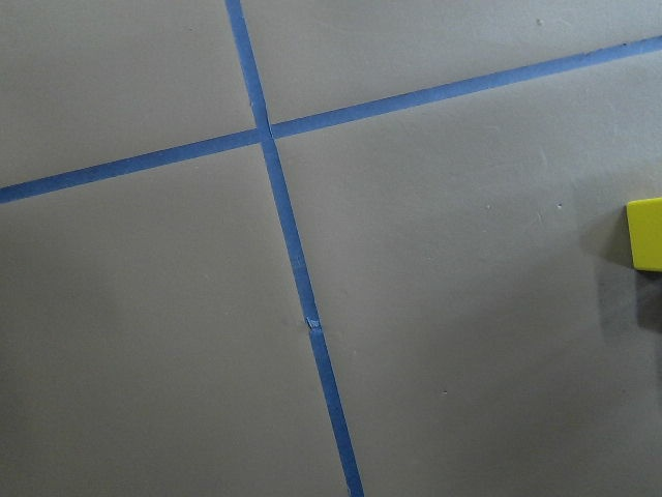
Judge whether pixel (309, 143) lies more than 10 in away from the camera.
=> yes
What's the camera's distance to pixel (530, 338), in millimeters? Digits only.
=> 341
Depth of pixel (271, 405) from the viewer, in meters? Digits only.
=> 0.328
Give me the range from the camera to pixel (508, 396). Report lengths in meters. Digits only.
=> 0.340
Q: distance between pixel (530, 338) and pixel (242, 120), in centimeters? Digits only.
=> 25.1
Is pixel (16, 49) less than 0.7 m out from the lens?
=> yes
